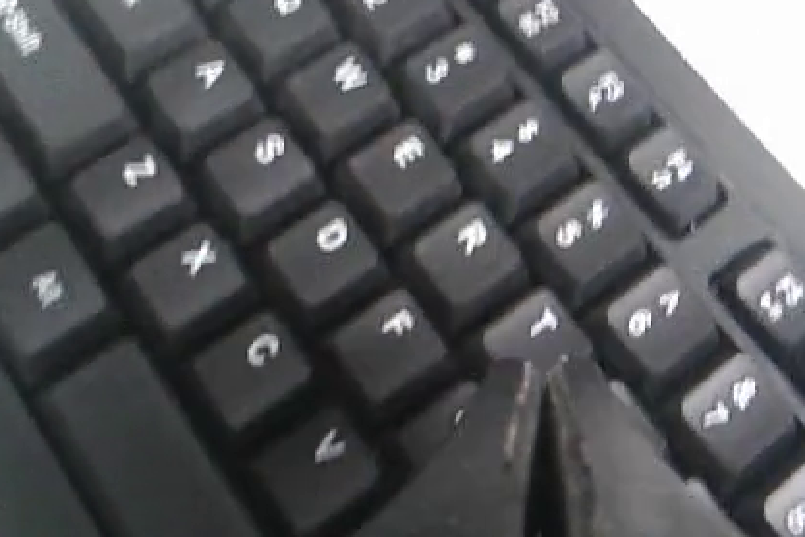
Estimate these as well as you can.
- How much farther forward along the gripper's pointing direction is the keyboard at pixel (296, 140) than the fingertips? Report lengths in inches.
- The along-axis distance from the fingertips to the keyboard at pixel (296, 140) works out to 2.4in.
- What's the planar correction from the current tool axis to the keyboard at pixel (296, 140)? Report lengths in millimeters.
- To line the gripper up with the keyboard at pixel (296, 140) in its own frame, it should move 42mm to the left and 27mm up.
